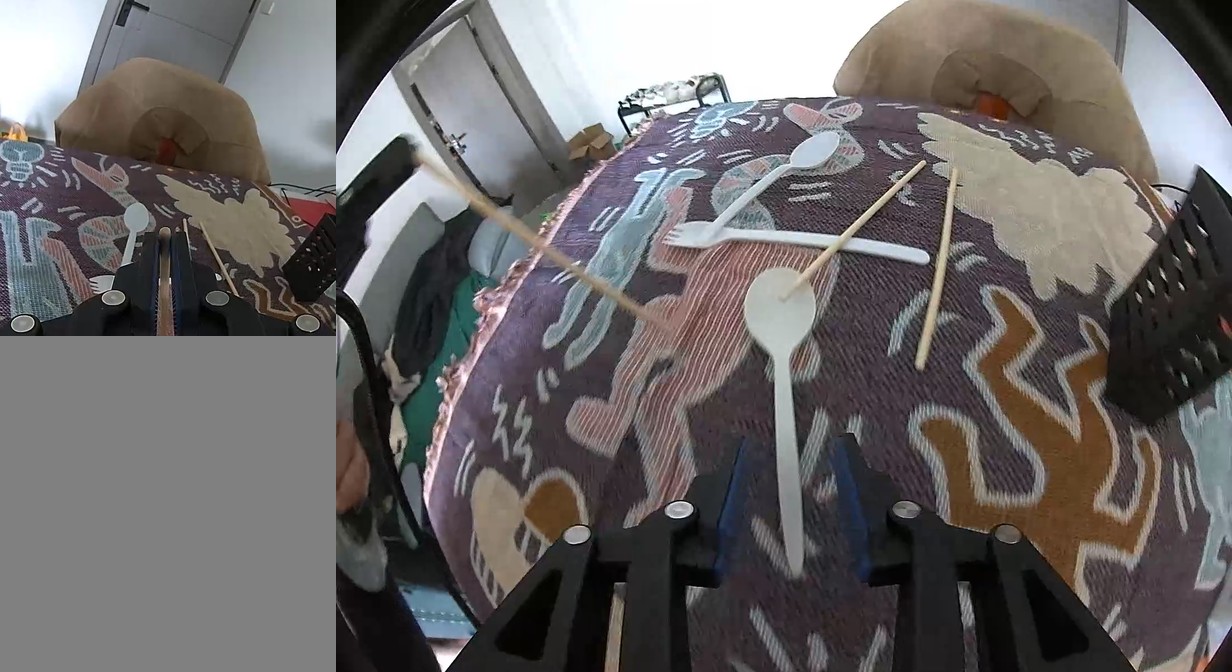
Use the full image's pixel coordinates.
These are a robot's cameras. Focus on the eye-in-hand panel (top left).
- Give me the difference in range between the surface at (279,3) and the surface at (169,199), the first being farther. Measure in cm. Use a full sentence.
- Taking the surface at (169,199) as the reference, the surface at (279,3) is farther away by 94.3 cm.
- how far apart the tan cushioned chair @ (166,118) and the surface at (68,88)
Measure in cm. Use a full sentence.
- The surface at (68,88) lies at a distance from the tan cushioned chair @ (166,118) of about 107.9 cm.
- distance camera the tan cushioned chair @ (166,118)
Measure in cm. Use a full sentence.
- Judging by eye, the tan cushioned chair @ (166,118) is 77.3 cm from the camera.
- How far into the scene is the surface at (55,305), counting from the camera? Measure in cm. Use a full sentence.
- In camera coordinates, the surface at (55,305) has a depth of 25.3 cm.
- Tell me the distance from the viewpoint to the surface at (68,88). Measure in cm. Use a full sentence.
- From the viewpoint of this photo, the surface at (68,88) is 161.6 cm away.
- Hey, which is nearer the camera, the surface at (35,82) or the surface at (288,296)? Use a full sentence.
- Comparing how far the surface at (35,82) and the surface at (288,296) are from the camera, the nearer is the surface at (288,296).
